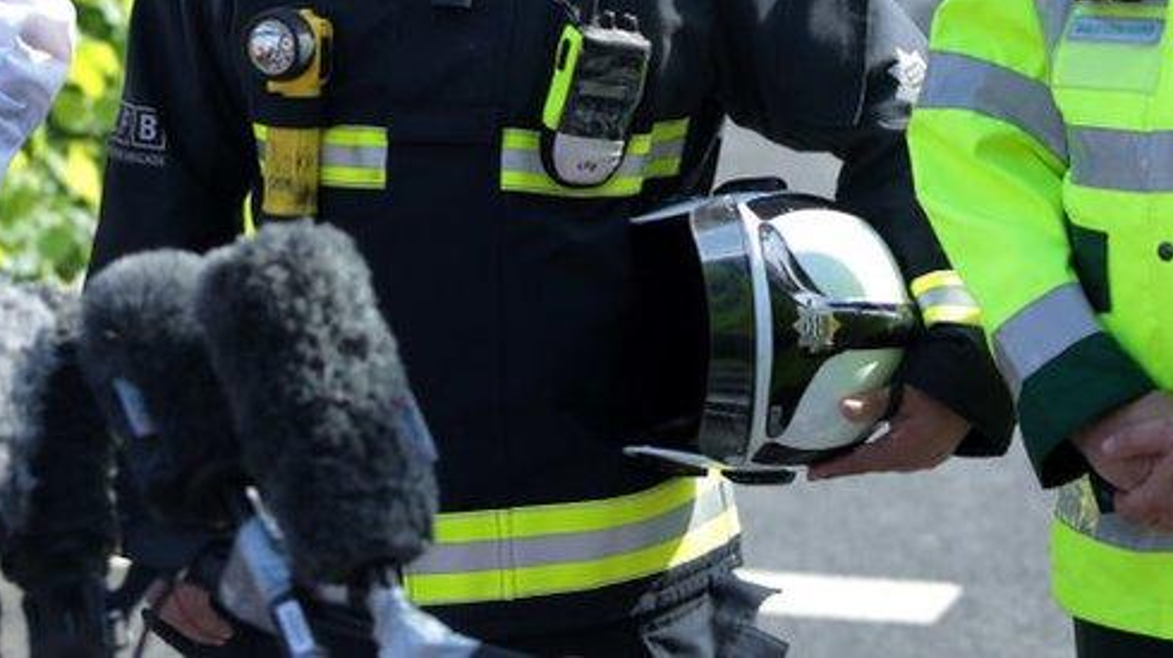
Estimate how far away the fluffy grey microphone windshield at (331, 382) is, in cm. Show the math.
Endpoints: (261, 226), (388, 576)
Physical size ~ 27.8 cm
Size in pixels = sqrt((388 - 261)**2 + (576 - 226)**2) = 372 px
Focal length ~ 3530 px
Depth = focal length * physical size / size in pixels = 3530 * 27.8 / 372 = 263.8 cm
